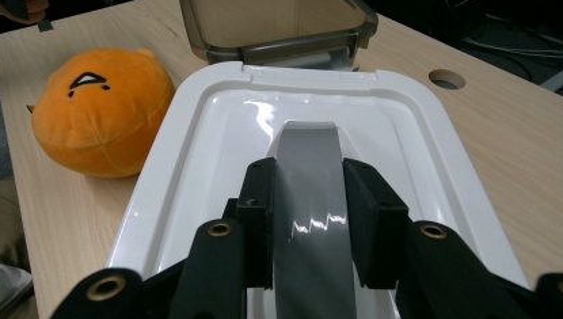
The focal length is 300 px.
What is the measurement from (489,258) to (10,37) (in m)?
0.721

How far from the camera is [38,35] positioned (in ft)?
1.675

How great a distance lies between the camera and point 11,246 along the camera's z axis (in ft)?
1.197

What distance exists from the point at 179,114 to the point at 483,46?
2.179 meters

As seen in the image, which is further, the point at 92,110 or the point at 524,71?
the point at 524,71

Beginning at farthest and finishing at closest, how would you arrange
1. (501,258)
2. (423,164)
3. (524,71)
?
1. (524,71)
2. (423,164)
3. (501,258)

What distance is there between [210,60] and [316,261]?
0.190 metres

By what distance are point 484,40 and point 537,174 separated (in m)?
2.013

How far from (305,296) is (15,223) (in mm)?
463

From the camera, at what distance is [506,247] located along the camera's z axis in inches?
5.00

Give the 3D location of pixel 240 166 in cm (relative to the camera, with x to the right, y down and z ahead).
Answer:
(-2.4, 0.4, 17.1)

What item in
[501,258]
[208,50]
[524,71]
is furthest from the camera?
[524,71]

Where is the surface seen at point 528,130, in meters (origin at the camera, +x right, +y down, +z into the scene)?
(0.292, -0.034, 0.348)

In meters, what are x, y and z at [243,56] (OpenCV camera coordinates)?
(-0.029, -0.078, 0.224)

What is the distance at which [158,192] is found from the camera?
140 mm

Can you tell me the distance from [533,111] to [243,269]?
459mm

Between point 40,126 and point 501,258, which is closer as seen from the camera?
point 501,258

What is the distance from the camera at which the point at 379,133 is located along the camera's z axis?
19.3 cm

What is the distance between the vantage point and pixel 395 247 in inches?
2.89

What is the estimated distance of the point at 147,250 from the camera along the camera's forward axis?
112 millimetres

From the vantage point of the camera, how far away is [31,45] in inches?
19.20

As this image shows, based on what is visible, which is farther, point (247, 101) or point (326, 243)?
point (247, 101)

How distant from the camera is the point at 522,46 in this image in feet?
5.916
